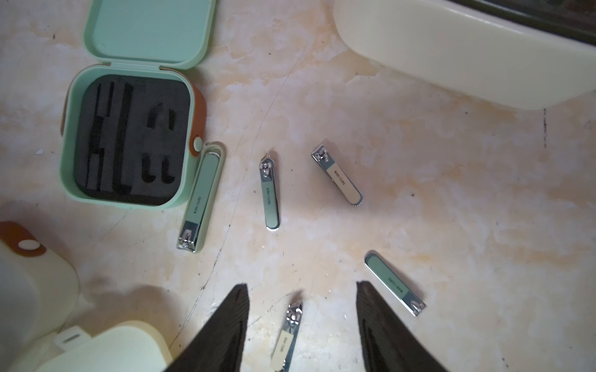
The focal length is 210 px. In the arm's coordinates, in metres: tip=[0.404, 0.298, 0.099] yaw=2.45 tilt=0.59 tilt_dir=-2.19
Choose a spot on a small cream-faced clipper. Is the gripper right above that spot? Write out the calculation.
Small cream-faced clipper: pixel (321, 157)
Where the gripper would land: (303, 260)
Gap right in the picture ≈ 0.015 m
Gap up in the picture ≈ 0.084 m
Picture right, in the arm's axes = (cos(yaw), sin(yaw)) = (cos(2.45), sin(2.45)) = (-0.770, 0.638)
Picture up, in the arm's axes = (-sin(yaw), cos(yaw)) = (-0.638, -0.770)
Move = gap right × picture right + gap up × picture up = 0.015 × (-0.770, 0.638) + 0.084 × (-0.638, -0.770) = (-0.065, -0.055) m
Target = tip + move = (0.404, 0.298) + (-0.065, -0.055) = (0.339, 0.243) m
Length of the move = √((-0.065)² + (-0.055)²) = 0.085 m
Lined up (within 0.02 m)? 0.085 ≥ 0.02, so no
